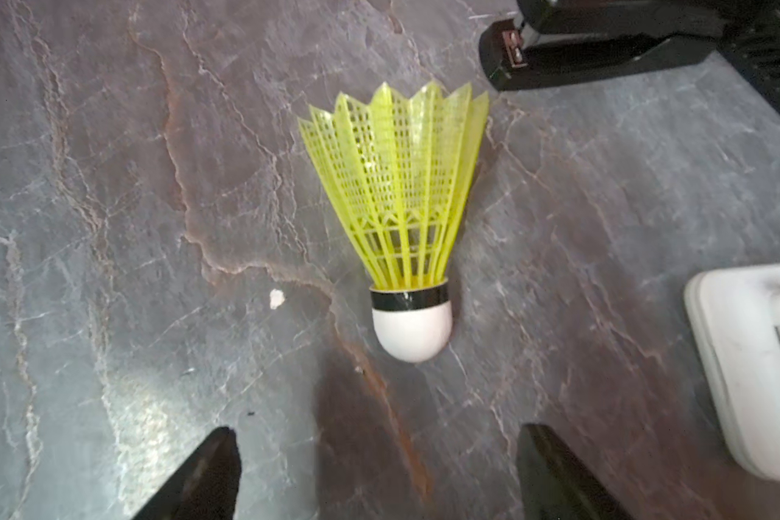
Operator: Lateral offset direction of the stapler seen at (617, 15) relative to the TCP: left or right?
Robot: right
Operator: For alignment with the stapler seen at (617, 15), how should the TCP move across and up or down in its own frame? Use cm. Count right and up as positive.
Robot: (8.7, 8.3)
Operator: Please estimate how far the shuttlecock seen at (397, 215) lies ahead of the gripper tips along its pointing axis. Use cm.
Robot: 4.4
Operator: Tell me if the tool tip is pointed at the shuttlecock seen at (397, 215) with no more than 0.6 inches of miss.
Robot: No
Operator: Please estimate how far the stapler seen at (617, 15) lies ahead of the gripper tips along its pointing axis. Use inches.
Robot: 4.1
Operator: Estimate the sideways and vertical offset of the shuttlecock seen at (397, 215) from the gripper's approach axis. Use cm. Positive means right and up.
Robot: (0.5, 3.6)
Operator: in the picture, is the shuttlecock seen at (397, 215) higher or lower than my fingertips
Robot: Higher
